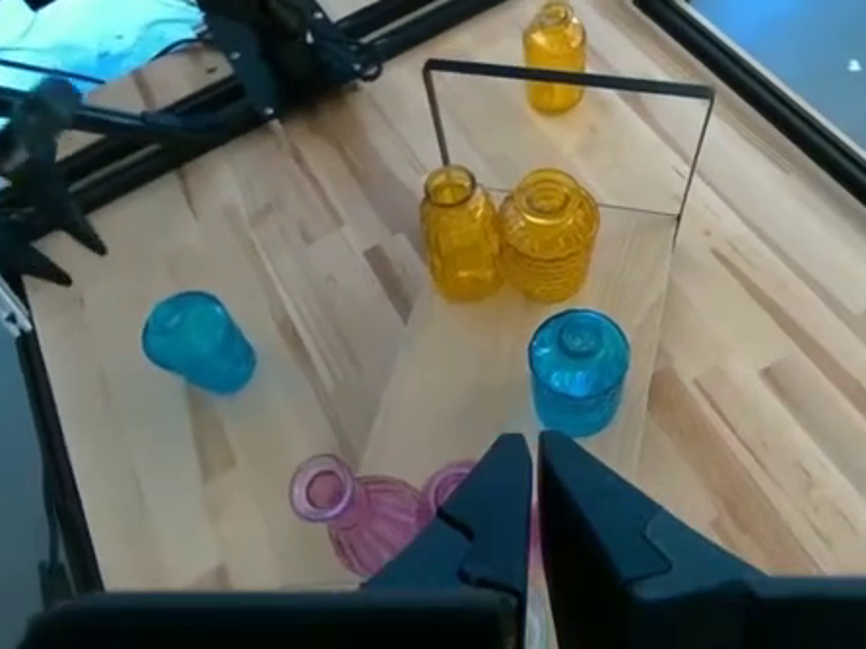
Before I do anything, I need to know how wide the amber vase @ 548,210 is. Report lengths in millimeters. Roughly is fine. Don't use digits.
=> sixty-three millimetres
Confirm or deny: the yellow vase @ 457,206 is wider than 40 millimetres.
=> yes
Range to the yellow vase @ 457,206? Report lengths in millimeters. Roughly is fine. Don't use digits.
=> four hundred thirty-six millimetres
